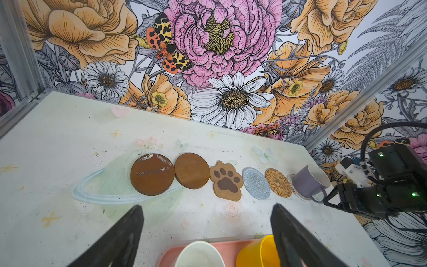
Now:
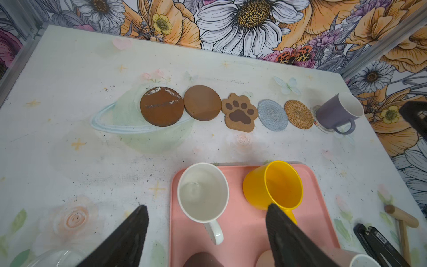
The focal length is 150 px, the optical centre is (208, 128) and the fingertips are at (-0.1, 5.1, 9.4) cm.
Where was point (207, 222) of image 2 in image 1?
out of view
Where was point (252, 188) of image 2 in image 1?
out of view
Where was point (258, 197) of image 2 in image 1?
out of view
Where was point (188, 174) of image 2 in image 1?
[182, 258]
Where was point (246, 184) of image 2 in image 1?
[239, 264]
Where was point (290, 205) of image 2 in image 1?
out of view
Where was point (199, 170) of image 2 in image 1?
[195, 252]
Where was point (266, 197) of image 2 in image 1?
out of view
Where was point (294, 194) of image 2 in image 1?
out of view
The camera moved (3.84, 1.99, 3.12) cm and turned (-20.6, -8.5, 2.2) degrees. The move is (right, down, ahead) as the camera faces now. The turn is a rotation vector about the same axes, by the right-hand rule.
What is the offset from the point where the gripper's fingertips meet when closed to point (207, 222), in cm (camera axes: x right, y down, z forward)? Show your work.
In image 1: out of view, so can't triangulate
Estimated depth: about 21.4 cm
Right of the camera: about -0.1 cm
Down from the camera: about 12.6 cm
Offset = (right, down, depth) - fingertips = (-0.1, 12.6, 21.4) - (-0.1, 5.1, 9.4) = (0.0, 7.5, 12.0) cm
Between the fingers? no
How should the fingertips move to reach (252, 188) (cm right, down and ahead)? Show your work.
In image 1: out of view, so can't triangulate
Estimated depth: about 30.7 cm
Right of the camera: about 9.0 cm
Down from the camera: about 11.4 cm
Offset = (right, down, depth) - fingertips = (9.0, 11.4, 30.7) - (-0.1, 5.1, 9.4) = (9.1, 6.3, 21.3) cm
Between the fingers? no
